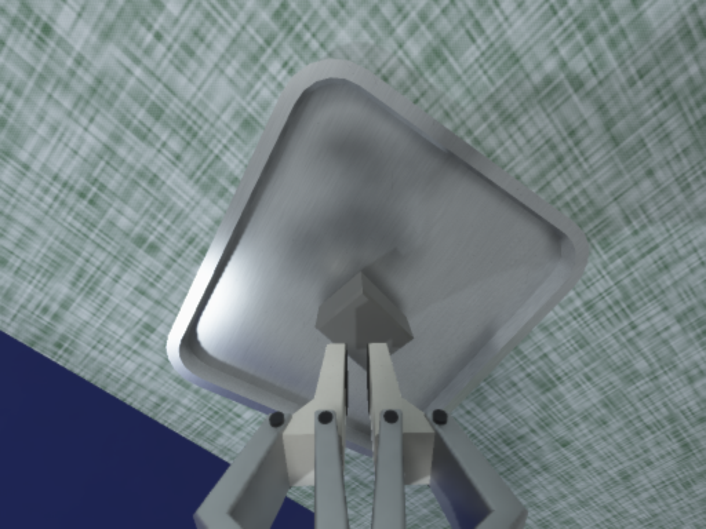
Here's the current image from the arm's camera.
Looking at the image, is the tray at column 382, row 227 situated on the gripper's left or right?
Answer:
Right.
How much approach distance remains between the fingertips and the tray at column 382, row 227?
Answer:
Approximately 4cm.
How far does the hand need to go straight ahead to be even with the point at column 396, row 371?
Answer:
Approximately 4cm.
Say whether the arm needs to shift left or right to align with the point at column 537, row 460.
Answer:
Right.
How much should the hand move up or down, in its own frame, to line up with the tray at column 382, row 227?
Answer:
Up by 5cm.
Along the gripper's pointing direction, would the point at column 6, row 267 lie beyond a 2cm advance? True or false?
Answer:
True.
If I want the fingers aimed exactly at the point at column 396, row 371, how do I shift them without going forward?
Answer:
Right by 3cm; down by 4cm.
